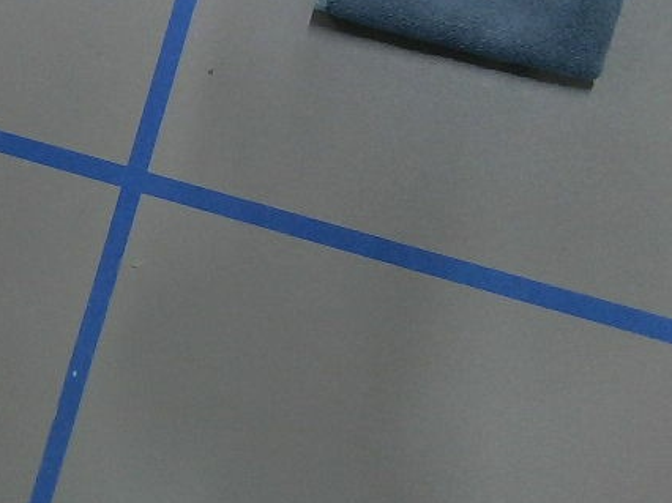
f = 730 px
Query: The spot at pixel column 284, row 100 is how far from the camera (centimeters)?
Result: 32.2 centimeters
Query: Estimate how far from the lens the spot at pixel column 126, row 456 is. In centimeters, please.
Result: 33.0 centimeters
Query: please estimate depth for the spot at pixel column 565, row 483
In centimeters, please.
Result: 31.8 centimeters
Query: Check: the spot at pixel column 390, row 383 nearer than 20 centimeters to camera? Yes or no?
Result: no
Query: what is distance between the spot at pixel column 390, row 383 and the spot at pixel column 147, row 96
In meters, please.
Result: 0.168 meters
